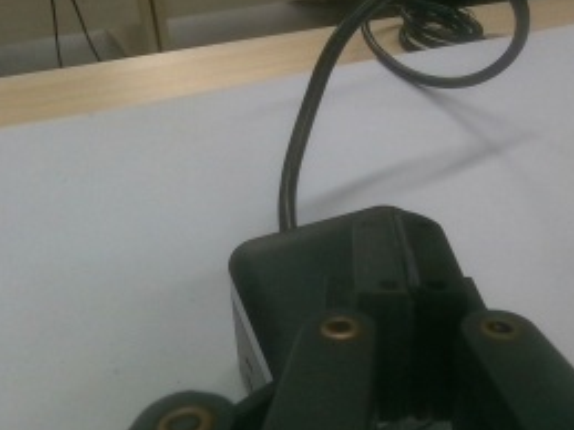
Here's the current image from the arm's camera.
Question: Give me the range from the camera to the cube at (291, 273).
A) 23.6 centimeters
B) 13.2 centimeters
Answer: B

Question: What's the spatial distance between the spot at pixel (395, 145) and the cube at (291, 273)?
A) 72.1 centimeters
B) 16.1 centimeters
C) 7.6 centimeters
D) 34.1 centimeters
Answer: B

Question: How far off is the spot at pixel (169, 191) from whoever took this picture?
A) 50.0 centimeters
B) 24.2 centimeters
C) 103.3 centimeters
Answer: B

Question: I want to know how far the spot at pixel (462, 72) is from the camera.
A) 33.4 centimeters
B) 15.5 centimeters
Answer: A

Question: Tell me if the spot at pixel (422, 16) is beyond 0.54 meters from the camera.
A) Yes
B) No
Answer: B

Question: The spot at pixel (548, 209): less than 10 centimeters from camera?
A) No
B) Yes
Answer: A

